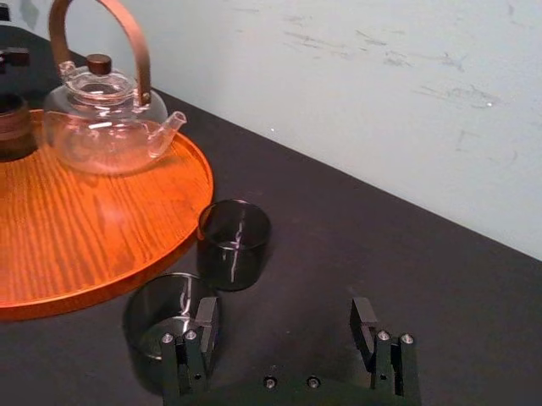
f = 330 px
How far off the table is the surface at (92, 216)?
about 0.0 cm
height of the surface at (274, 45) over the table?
about 13.9 cm
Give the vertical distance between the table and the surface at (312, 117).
about 5.9 cm
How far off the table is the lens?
about 25.5 cm
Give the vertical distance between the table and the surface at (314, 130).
about 4.2 cm
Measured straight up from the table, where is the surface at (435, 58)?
about 18.1 cm
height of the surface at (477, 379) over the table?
about 0.0 cm
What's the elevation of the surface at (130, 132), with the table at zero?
about 6.1 cm
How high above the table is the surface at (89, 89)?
about 9.4 cm
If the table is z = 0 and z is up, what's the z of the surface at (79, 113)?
about 7.4 cm
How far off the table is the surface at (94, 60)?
about 12.2 cm
